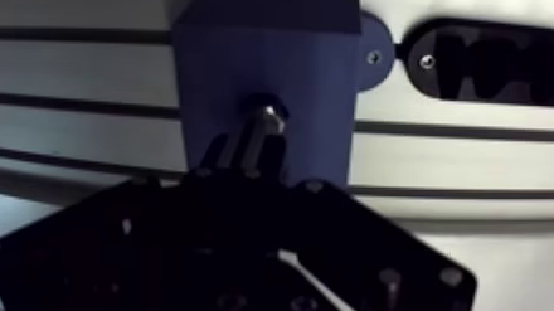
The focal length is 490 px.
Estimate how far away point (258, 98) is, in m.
0.19
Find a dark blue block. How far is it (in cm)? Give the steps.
Position in the image: (266, 30)
Endpoints: (178, 76), (357, 84)
Span in pixels = sqrt((357 - 178)**2 + (84 - 76)**2) = 179 px
True span ~ 7.2 cm
Distance from the camera = focal length * true span / span in pixels = 490 * 7.2 / 179 = 19.7 cm
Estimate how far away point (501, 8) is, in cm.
24.7
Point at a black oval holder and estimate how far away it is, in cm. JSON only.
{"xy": [477, 62], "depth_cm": 23.1}
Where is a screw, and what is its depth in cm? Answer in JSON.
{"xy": [427, 59], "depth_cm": 25.3}
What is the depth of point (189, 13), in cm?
19.1
